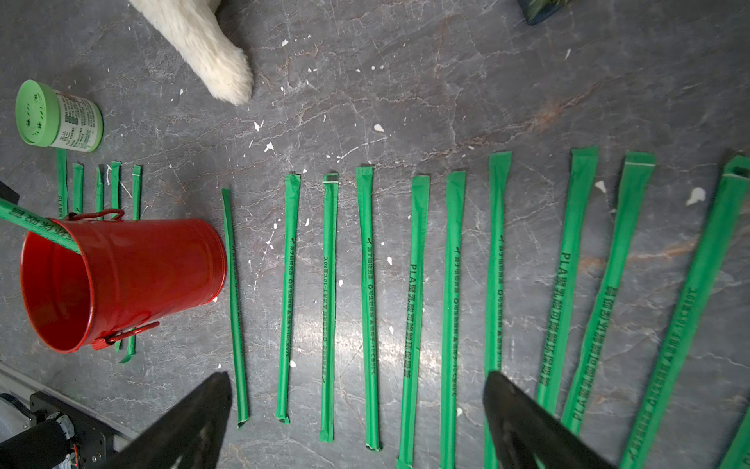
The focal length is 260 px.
Q: How far does the hand have to reach forward to get level with the green-lidded jar?
[a] 175 mm
[b] 258 mm
A: [b]
Q: Does the hand have to go higher or lower in its camera image to point at the green-lidded jar?
[a] down
[b] up
A: [b]
Q: Is the green-lidded jar sitting left or right of the fingertips?
[a] right
[b] left
A: [b]
